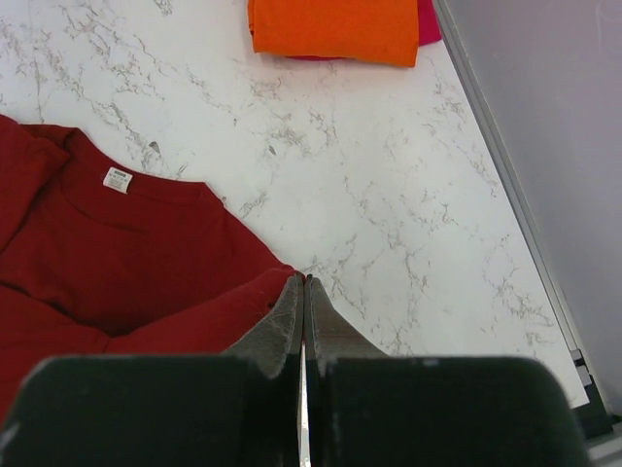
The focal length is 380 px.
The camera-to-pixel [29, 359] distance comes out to 32.8 cm.
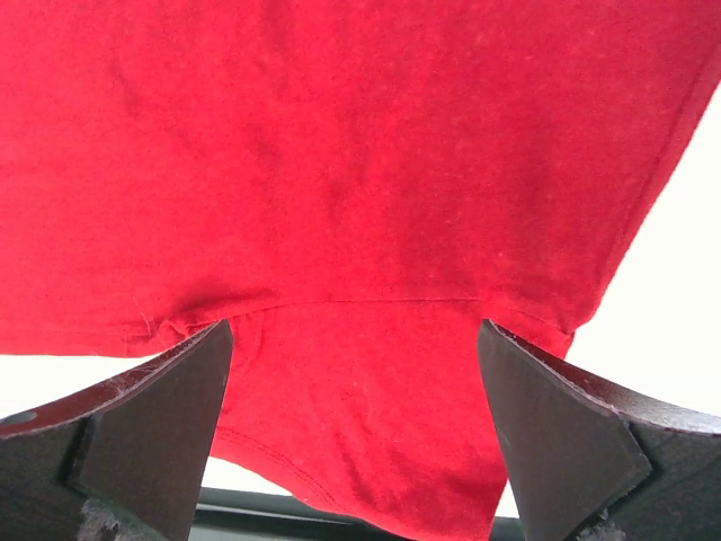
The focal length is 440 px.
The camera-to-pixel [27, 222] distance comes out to 28.9 cm.
